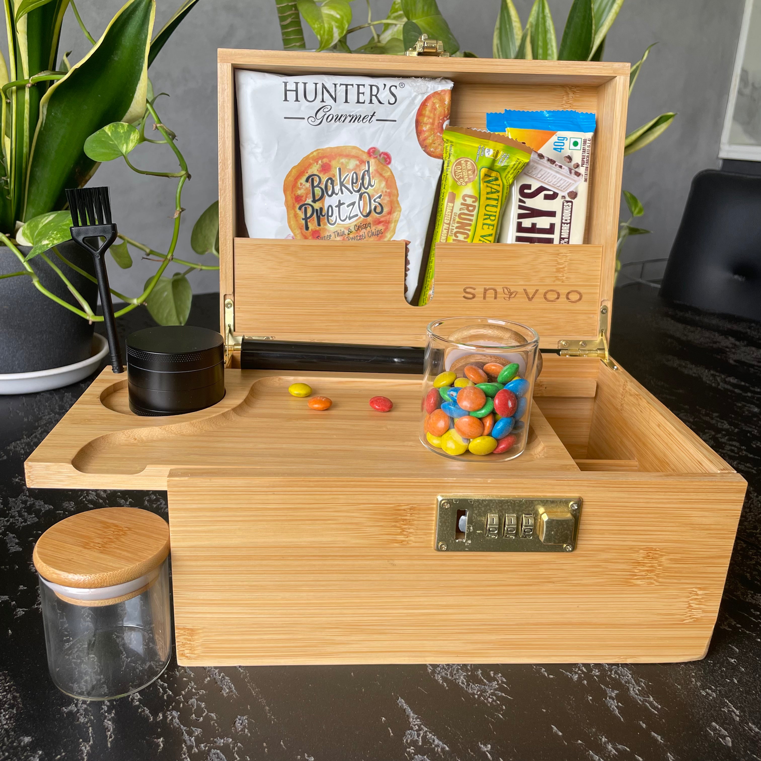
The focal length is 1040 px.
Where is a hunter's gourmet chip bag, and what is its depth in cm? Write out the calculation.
Location: (342, 158)
Opposite edges: (240, 138), (438, 174)
Size in pixels = sqrt((438 - 240)^2 + (174 - 138)^2) = 201 px
Actual size: about 13.0 cm
Distance from the camera = focal length * actual size / size in pixels = 1040 * 13.0 / 201 = 67.3 cm
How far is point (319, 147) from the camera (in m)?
0.67
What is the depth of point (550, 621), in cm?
49.7
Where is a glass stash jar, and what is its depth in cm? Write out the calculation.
Location: (105, 600)
Opposite edges: (103, 699), (106, 507)
Size in pixels = sqrt((106 - 103)^2 + (699 - 507)^2) = 192 px
Actual size: about 8.9 cm
Distance from the camera = focal length * actual size / size in pixels = 1040 * 8.9 / 192 = 48.2 cm
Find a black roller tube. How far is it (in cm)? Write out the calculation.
Location: (330, 357)
Opposite edges: (240, 353), (421, 360)
Size in pixels = sqrt((421 - 240)^2 + (360 - 353)^2) = 181 px
Actual size: about 11.1 cm
Distance from the camera = focal length * actual size / size in pixels = 1040 * 11.1 / 181 = 63.8 cm
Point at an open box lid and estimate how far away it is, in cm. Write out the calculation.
Location: (461, 268)
Opposite edges: (221, 262), (619, 186)
Size in pixels = sqrt((619 - 221)^2 + (262 - 186)^2) = 405 px
Actual size: about 25.3 cm
Distance from the camera = focal length * actual size / size in pixels = 1040 * 25.3 / 405 = 65.0 cm
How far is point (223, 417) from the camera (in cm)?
56.9
